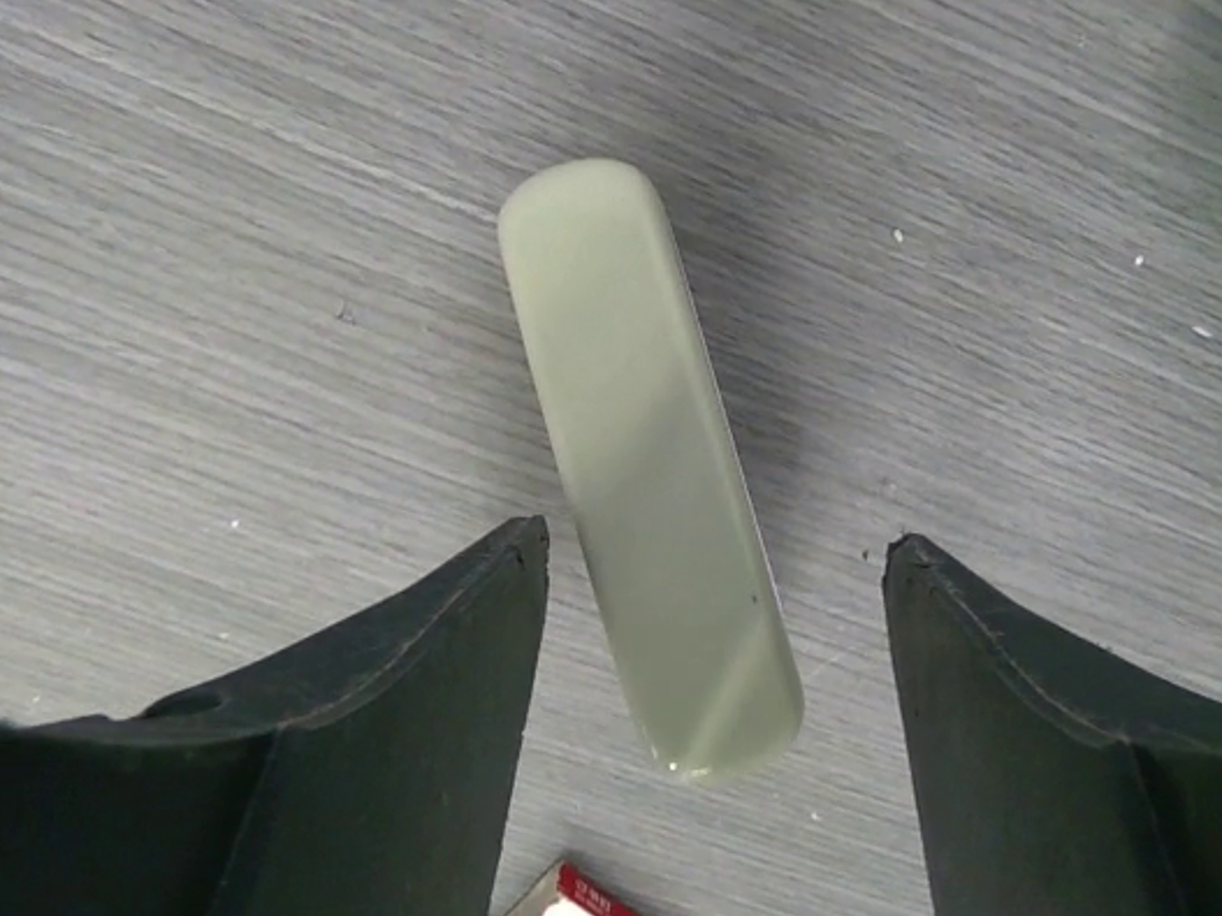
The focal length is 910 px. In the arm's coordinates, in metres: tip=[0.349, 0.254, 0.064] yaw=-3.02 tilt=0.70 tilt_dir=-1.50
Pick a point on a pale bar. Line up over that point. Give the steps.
Pale bar: at (652, 474)
Where the gripper would land: (712, 546)
Offset right in the picture ≈ -0.010 m
Offset up in the picture ≈ 0.012 m
Picture right, in the arm's axes = (cos(yaw), sin(yaw)) = (cos(-3.02), sin(-3.02)) = (-0.993, -0.121)
Picture up, in the arm's axes = (-sin(yaw), cos(yaw)) = (0.121, -0.993)
Move = offset right × picture right + offset up × picture up = -0.010 × (-0.993, -0.121) + 0.012 × (0.121, -0.993) = (0.011, -0.011) m
Target = tip + move = (0.349, 0.254) + (0.011, -0.011) = (0.360, 0.243) m
Distance to move = √(0.011² + (-0.011)²) = 0.016 m
Lined up before moving (within 0.02 m)? 0.016 < 0.02, so yes
